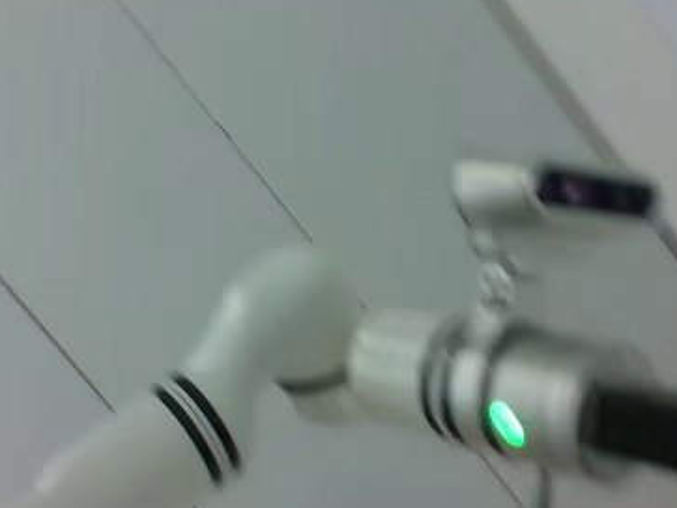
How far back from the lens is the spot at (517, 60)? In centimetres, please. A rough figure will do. About 136 centimetres.
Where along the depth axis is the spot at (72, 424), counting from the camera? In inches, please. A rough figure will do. About 60 inches.
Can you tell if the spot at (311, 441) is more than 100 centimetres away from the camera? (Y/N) Y.
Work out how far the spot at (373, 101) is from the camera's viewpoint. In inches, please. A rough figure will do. About 55 inches.
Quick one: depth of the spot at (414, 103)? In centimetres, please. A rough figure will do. About 139 centimetres.
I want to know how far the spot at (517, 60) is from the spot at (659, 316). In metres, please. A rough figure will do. About 0.37 metres.
